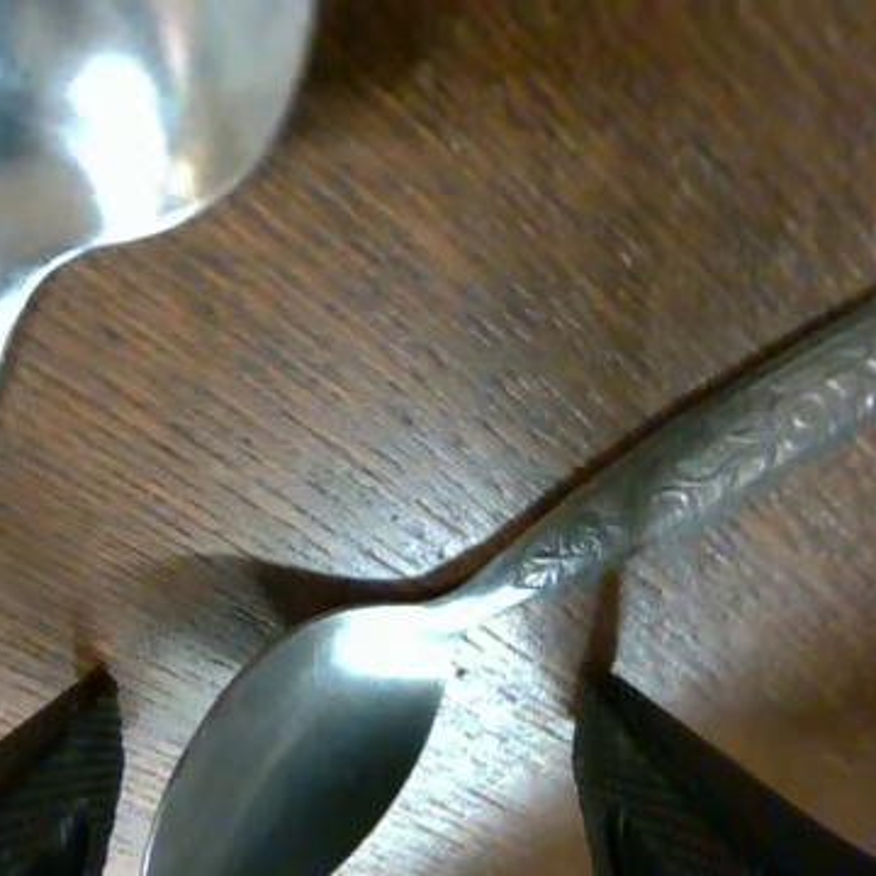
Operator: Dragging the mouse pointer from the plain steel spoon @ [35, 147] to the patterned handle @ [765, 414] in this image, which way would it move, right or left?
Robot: right
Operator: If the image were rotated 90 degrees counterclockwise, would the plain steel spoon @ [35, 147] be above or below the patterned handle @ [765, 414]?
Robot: below
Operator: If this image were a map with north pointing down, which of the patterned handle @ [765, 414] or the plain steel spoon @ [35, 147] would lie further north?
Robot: the patterned handle
